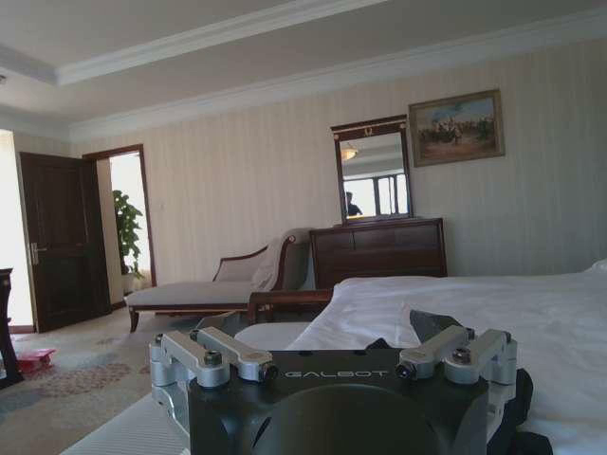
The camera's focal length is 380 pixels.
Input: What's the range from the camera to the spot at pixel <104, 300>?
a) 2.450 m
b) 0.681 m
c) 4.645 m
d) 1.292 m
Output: c)
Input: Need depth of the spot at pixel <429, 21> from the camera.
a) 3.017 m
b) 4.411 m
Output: a)
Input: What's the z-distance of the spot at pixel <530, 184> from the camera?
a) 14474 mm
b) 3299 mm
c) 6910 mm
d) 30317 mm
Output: b)
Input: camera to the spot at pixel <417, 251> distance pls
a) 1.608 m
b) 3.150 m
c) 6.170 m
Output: b)
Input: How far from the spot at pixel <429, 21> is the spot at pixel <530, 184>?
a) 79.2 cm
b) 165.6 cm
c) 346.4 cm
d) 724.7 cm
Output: b)
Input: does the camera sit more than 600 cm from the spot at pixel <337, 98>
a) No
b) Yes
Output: a)
